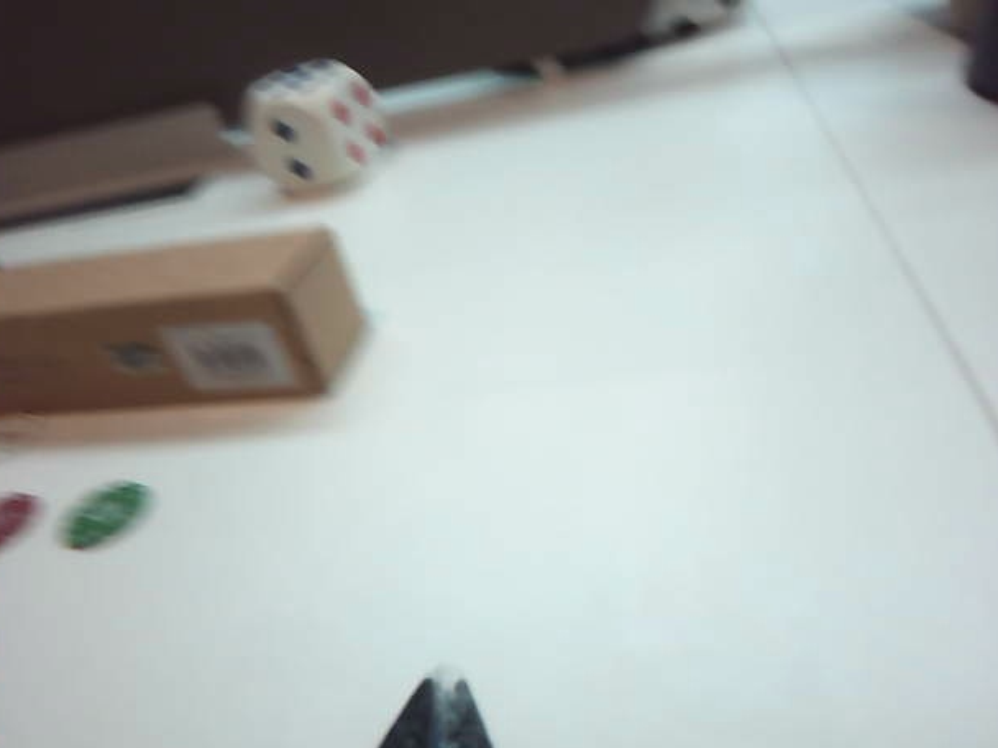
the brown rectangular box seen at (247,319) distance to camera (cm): 35.5
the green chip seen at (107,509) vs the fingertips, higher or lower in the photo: higher
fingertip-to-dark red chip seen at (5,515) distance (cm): 35.2
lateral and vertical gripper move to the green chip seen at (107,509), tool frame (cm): left 18.2, then down 14.5
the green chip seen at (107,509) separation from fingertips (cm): 30.7
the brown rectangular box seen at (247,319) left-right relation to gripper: left
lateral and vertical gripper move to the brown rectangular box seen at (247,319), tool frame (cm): left 12.3, then down 7.5
